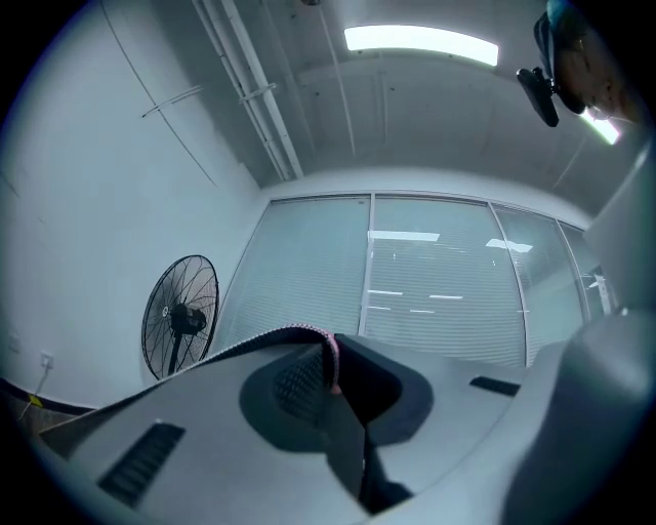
Q: Tell me the distance from the camera to the surface at column 251, row 219. (in m)
A: 1.41 meters.
Q: How far back from the lens is the surface at column 339, row 177? (in m)
A: 1.42 meters.
Q: Given the surface at column 227, row 177 and the surface at column 196, row 207, return the one closer to the camera.
A: The surface at column 196, row 207.
Q: What's the camera depth reading for the surface at column 276, row 297? (in m)
A: 0.98 meters.
Q: what is distance of the surface at column 386, row 196 to the camera
(in m)
A: 1.19 meters.
Q: From the camera, how far is the surface at column 339, row 188? (in m)
A: 1.34 meters.
Q: The surface at column 196, row 207 to the surface at column 386, row 196, how far? (in m)
A: 1.55 meters.
